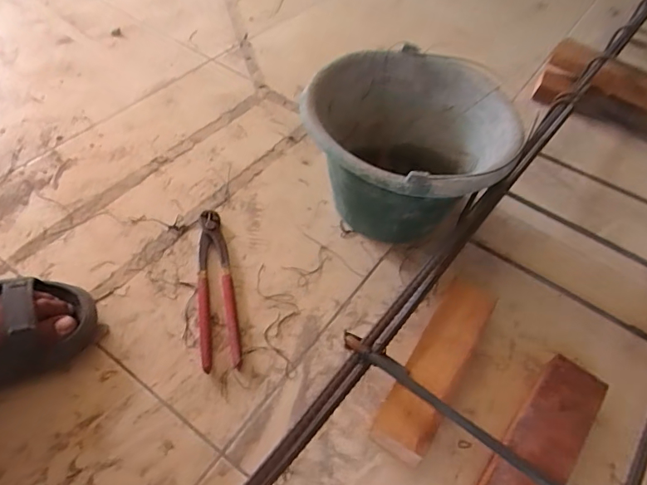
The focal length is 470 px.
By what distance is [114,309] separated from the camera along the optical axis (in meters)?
0.562

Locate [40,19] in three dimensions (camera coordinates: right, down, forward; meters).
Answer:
(-0.581, -0.458, 0.958)

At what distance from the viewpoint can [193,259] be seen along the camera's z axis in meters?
0.614

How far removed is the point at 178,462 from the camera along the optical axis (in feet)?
1.523

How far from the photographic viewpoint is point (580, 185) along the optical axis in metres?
0.758

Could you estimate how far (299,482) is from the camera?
461mm

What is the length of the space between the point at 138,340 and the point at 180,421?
4.34 inches

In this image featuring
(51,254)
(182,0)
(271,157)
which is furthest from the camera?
(182,0)

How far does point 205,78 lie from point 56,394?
0.615 meters

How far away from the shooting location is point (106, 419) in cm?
48.1

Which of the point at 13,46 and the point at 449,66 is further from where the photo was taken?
the point at 13,46

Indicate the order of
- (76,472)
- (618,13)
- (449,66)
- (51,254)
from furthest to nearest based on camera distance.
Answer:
(618,13) → (449,66) → (51,254) → (76,472)

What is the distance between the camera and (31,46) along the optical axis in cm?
91.2

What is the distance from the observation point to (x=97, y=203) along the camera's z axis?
0.667m

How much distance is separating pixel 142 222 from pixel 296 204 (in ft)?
0.714

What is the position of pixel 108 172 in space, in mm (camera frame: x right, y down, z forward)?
(-327, -107, 710)

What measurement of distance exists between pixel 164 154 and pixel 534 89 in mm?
710

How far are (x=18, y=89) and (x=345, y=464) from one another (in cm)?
80.7

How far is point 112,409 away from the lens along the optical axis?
487 mm

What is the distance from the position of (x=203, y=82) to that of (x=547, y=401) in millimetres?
761

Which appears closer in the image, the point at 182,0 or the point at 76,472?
the point at 76,472

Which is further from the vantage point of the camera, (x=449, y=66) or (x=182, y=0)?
(x=182, y=0)

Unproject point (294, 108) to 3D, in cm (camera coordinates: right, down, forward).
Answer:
(-5.3, -24.4, 84.8)
